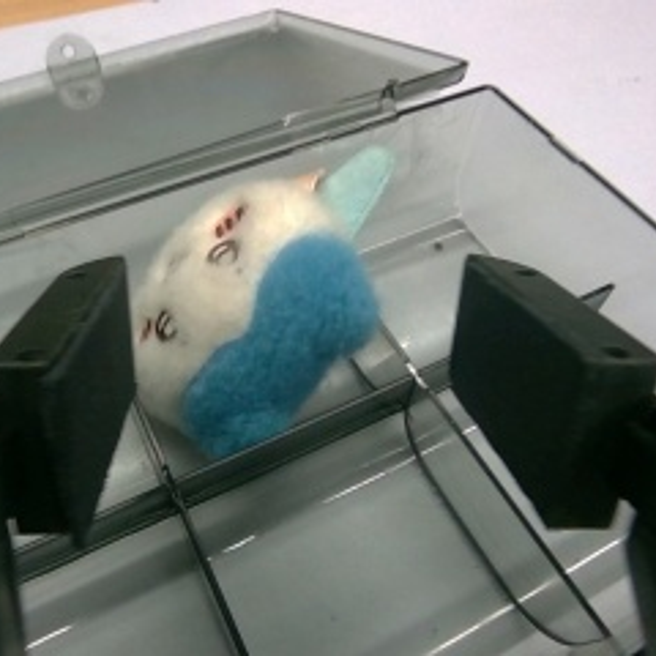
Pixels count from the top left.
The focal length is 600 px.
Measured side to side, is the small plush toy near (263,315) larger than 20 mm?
yes
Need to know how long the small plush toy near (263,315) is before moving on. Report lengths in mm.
My estimate is 89 mm.
